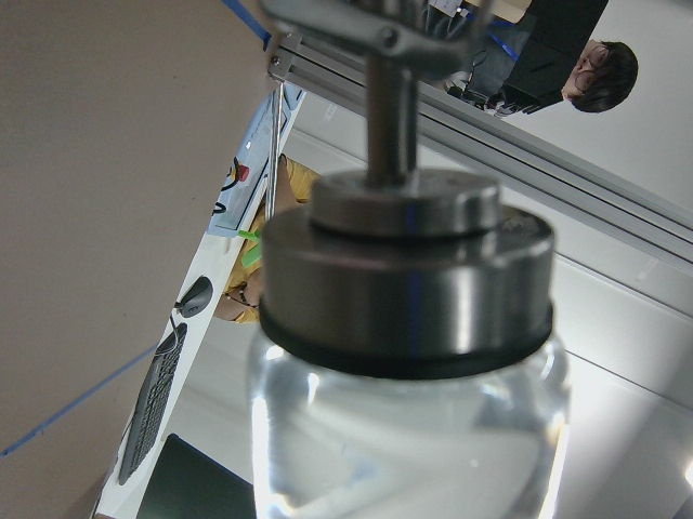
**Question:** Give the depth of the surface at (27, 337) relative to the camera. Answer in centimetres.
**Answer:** 35.6 cm.

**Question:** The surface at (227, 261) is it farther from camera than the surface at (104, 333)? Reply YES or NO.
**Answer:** YES.

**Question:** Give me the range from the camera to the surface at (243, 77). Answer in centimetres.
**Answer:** 51.4 cm.

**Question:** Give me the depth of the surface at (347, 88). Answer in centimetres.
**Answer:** 55.5 cm.

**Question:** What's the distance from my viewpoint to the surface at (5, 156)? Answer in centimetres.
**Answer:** 25.8 cm.

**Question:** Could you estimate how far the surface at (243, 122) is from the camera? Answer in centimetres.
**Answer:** 57.9 cm.

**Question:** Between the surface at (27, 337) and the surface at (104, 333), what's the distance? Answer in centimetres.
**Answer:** 12.5 cm.

